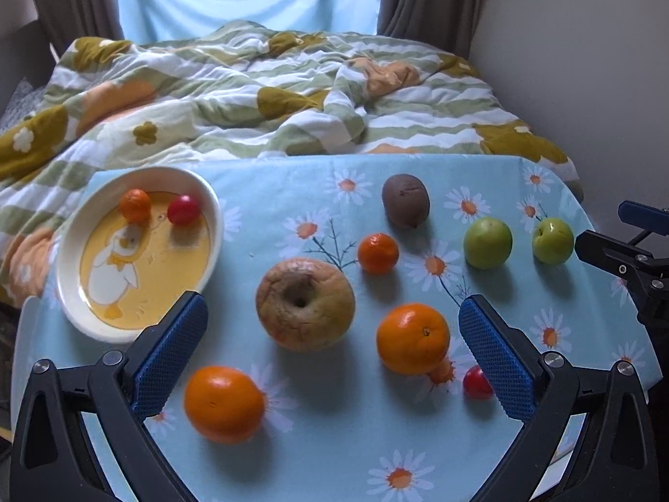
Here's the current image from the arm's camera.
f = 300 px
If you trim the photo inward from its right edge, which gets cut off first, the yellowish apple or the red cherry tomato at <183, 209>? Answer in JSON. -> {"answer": "the yellowish apple"}
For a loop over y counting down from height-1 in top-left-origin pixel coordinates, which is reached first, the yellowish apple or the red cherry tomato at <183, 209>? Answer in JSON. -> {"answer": "the yellowish apple"}
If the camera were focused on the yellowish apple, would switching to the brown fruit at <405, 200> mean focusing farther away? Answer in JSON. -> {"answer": "yes"}
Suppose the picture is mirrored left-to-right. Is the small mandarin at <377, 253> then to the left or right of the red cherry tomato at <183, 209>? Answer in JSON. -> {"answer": "left"}
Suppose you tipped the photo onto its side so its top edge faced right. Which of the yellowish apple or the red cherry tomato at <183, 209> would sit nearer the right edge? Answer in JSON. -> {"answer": "the red cherry tomato"}
